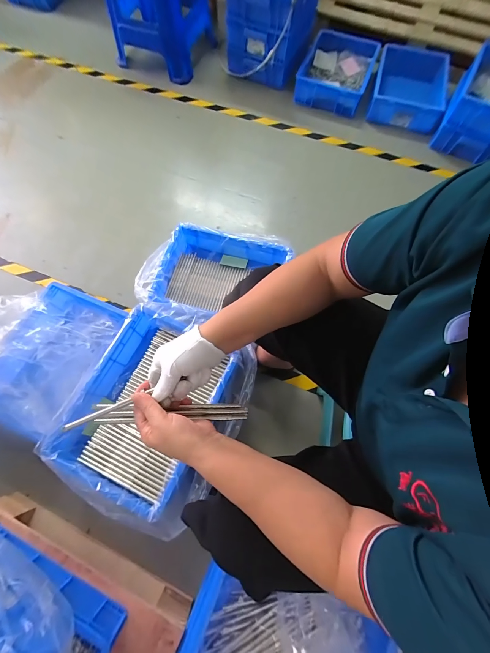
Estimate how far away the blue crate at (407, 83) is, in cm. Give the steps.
Endpoints: (418, 48), (401, 128)
Actual size ≈ 35.9 cm
Apparent size = √((418 - 401)² + (128 - 48)²) = 82 px
Focal length ≈ 280 px
Distance = focal length × actual size / apparent size = 280 × 35.9 / 82 = 122.6 cm
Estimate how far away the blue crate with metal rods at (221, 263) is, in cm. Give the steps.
Endpoints: (171, 235), (292, 257)
Actual size ≈ 41.5 cm
Apparent size = √((292 - 171)² + (257 - 235)²) = 123 px
Distance = focal length × actual size / apparent size = 280 × 41.5 / 123 = 94.5 cm
